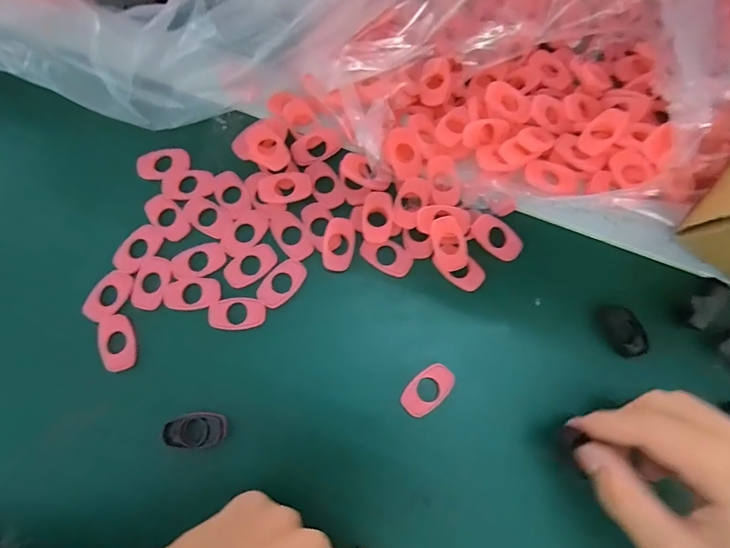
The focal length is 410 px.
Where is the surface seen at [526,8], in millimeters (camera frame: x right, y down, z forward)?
(114, -189, 297)

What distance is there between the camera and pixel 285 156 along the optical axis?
0.262 m

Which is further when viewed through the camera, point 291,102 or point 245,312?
point 291,102

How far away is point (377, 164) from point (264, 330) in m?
0.123

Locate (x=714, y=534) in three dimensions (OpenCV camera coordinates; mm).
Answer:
(133, 99, 162)

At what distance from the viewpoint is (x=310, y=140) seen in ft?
0.874

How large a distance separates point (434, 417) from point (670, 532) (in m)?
0.144

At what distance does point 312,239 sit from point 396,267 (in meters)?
0.055

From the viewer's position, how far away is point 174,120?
273mm

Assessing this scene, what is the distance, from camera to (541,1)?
0.972ft

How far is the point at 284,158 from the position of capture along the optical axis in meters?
0.261

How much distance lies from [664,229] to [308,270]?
0.225m

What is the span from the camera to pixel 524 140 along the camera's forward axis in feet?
0.849

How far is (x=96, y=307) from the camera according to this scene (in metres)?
0.241

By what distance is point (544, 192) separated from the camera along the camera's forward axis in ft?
0.835

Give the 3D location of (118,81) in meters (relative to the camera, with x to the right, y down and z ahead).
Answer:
(-0.149, -0.116, 0.244)

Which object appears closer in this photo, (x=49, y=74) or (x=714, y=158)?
(x=49, y=74)

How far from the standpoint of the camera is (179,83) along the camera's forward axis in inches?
10.17

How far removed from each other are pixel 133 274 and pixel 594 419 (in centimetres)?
26.9

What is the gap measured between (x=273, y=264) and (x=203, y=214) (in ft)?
0.186
